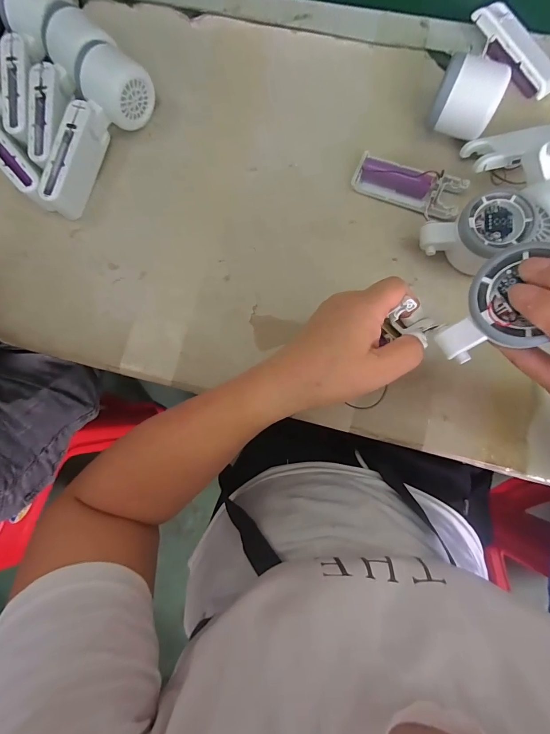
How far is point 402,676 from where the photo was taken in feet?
0.633

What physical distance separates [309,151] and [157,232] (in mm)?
179

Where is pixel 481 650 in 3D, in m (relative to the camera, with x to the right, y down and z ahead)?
(0.120, 0.164, 0.203)

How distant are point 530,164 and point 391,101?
0.157 meters

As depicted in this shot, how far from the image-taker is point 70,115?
13.18 inches

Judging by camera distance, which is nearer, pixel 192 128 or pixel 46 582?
pixel 46 582

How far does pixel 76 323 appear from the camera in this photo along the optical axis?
345 millimetres

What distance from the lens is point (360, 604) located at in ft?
0.715

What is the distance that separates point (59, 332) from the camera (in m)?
0.341

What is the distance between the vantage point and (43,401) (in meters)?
0.501

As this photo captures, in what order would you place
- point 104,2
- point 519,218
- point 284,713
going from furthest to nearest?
point 104,2, point 519,218, point 284,713

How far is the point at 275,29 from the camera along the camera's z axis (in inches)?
14.83

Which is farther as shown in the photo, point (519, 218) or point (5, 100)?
point (5, 100)

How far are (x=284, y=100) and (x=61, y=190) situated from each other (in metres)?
0.245

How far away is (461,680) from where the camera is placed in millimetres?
191

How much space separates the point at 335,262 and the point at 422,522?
281mm

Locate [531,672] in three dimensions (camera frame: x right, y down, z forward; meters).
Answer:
(0.142, 0.169, 0.193)

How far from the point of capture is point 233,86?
0.369 meters

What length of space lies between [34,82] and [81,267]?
18.5 centimetres

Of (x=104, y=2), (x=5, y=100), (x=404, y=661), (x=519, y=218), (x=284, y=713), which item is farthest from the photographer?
(x=104, y=2)

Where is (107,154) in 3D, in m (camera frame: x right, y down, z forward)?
(-0.179, -0.227, 0.372)

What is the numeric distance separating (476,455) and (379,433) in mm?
87

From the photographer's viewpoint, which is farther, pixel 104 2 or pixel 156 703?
pixel 104 2
